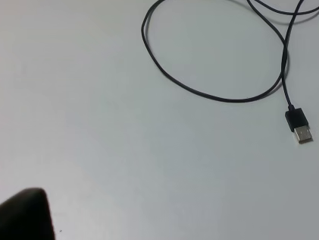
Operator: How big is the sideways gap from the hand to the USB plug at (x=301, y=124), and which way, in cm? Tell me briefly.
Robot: It's 6.3 cm right.
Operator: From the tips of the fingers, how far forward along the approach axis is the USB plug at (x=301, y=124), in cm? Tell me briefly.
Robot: 24.8 cm more.
